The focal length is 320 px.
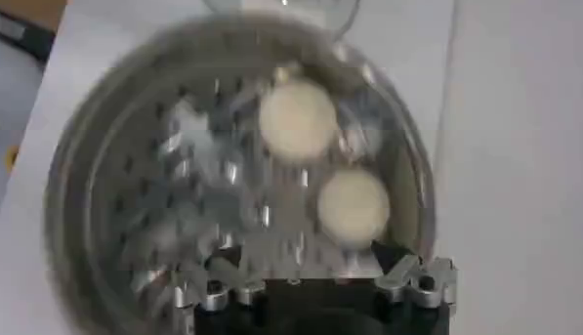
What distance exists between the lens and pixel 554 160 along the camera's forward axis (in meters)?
0.64

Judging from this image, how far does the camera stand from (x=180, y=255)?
27.3 centimetres

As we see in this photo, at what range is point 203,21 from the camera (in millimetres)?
229

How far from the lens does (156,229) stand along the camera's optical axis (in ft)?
0.89

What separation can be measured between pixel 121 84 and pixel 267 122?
0.12m

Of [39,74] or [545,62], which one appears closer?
[545,62]

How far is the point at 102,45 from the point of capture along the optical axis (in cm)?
41.3

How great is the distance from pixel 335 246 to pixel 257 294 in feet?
0.69

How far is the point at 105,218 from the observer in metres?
0.26

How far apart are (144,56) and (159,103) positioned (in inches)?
2.74

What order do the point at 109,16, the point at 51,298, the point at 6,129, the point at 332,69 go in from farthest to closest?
the point at 6,129 > the point at 109,16 > the point at 51,298 > the point at 332,69

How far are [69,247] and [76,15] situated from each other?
34.7 centimetres

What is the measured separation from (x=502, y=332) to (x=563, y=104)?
0.49 m

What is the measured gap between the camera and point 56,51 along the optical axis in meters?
0.40

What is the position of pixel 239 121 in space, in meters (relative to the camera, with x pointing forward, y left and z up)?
(0.307, 0.049, 0.044)

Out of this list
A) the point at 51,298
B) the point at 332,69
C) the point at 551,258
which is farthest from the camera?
the point at 551,258

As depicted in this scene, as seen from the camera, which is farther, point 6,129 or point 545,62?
point 6,129

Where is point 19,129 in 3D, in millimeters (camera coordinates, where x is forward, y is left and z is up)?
(797, 684, 95)

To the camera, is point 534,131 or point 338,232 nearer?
point 338,232

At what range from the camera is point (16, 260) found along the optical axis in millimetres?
355

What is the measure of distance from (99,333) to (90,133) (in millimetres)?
131

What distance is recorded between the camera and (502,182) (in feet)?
1.94

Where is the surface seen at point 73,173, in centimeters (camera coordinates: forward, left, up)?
(21.0, 14.4, -0.4)
